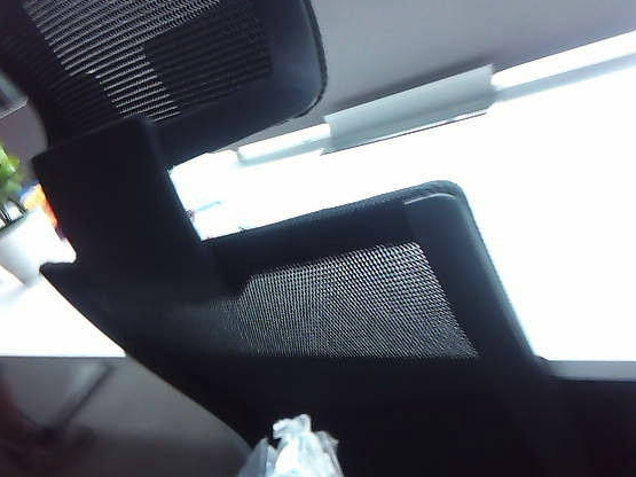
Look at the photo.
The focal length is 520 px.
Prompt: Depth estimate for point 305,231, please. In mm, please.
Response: 342 millimetres.

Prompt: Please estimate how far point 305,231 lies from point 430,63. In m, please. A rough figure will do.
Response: 0.81 metres.

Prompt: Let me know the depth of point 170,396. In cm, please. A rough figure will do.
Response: 193 centimetres.

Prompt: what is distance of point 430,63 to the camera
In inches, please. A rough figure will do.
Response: 41 inches.

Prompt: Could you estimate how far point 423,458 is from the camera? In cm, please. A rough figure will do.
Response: 57 centimetres.

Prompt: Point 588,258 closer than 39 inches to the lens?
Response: Yep.

